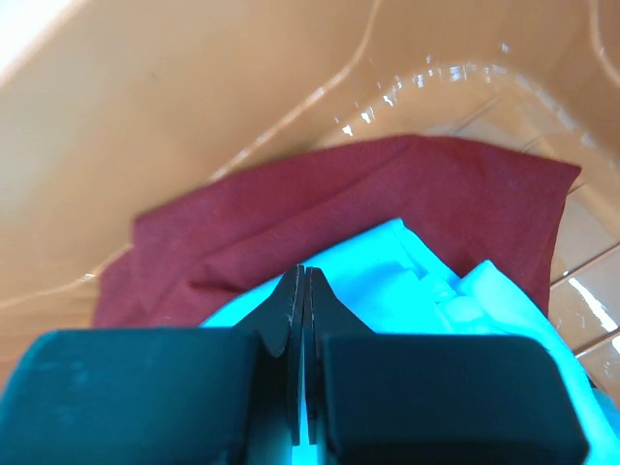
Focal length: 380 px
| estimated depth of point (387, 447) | 3.2 centimeters |
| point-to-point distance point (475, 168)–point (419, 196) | 3.1 centimeters |
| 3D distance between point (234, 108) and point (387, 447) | 16.9 centimeters |
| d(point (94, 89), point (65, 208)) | 6.5 centimeters |
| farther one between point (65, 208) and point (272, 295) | point (65, 208) |
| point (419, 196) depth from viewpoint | 18.0 centimeters |
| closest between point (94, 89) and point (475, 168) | point (94, 89) |
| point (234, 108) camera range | 17.7 centimeters |
